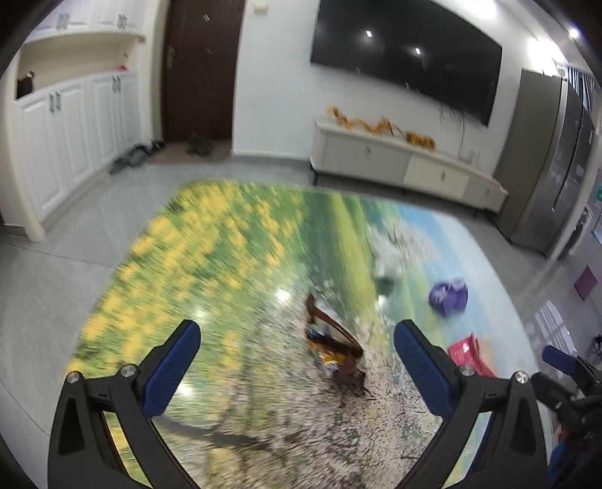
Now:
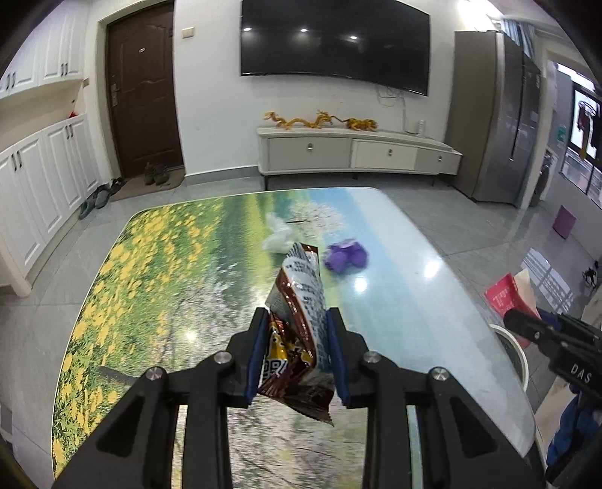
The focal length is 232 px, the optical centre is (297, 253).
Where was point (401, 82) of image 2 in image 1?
[466, 107]
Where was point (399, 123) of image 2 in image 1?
[456, 148]
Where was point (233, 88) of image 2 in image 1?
[300, 74]
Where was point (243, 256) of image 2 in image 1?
[341, 273]
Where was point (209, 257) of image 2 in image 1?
[295, 264]
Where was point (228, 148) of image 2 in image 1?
[282, 134]
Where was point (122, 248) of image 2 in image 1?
[166, 222]
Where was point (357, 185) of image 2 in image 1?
[405, 201]
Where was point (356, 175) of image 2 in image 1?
[406, 191]
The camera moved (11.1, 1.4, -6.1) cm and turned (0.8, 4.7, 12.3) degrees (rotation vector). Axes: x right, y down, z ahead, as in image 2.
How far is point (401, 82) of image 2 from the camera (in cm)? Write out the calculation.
Same point in image 1: (466, 107)
Lens distortion: too large to triangulate
Estimated depth ≈ 136.5 cm
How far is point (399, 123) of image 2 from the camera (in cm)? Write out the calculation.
Same point in image 1: (456, 148)
Lens distortion: too large to triangulate
Estimated depth ≈ 167.9 cm
